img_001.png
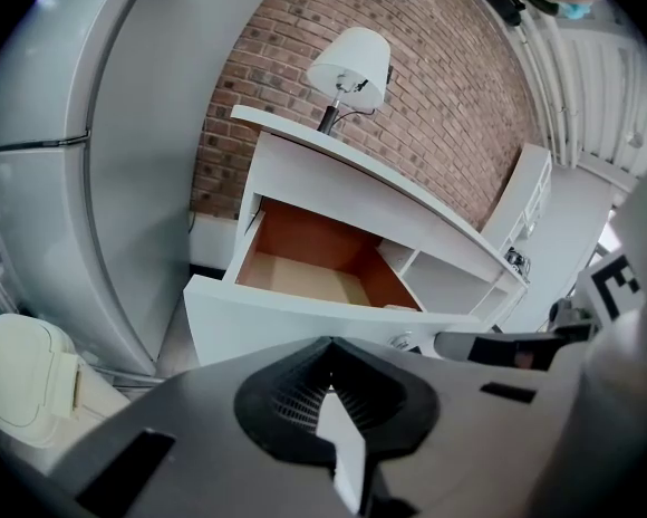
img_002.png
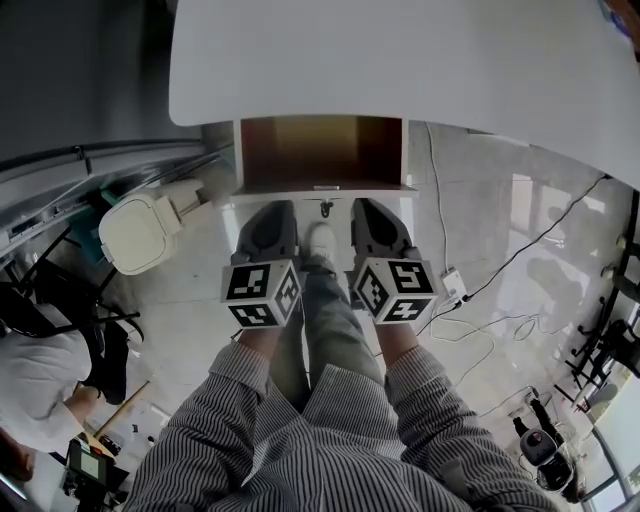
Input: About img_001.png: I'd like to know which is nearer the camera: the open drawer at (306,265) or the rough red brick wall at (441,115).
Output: open drawer
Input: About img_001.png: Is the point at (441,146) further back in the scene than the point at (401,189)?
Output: yes
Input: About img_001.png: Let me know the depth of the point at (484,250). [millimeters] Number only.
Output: 372
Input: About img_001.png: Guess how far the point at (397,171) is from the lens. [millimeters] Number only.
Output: 801
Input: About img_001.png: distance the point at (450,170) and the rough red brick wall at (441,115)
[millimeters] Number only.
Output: 361
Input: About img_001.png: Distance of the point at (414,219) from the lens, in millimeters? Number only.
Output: 267
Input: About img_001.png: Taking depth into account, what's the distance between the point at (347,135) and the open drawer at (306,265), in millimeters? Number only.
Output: 642
